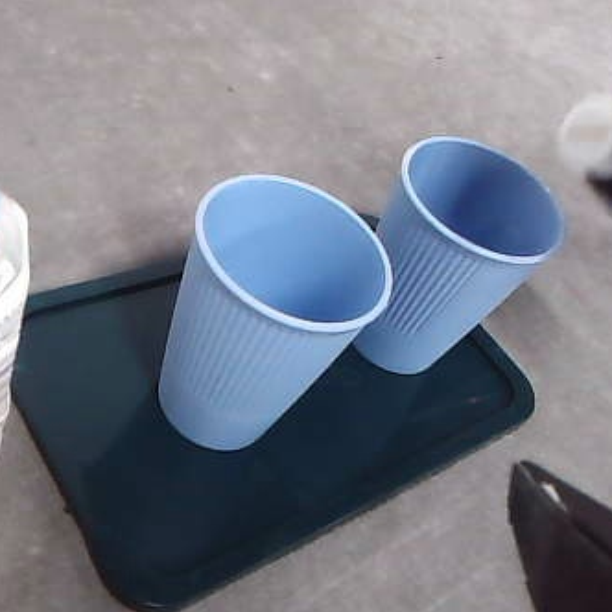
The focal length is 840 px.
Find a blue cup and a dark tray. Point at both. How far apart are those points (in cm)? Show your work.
Blue cup: at (288, 275), depth ≈ 38.1 cm
Dark tray: at (177, 518), depth ≈ 35.9 cm
Difference in the image plane ≈ 11.6 cm
Depth difference = 38.1 − 35.9 = 2.2 cm
Distance = √(difference in the image plane² + depth difference²) = √(11.6² + 2.2²) = 11.8 cm
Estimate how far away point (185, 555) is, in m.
0.349
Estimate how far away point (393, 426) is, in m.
0.431
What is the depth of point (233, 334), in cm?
31.7
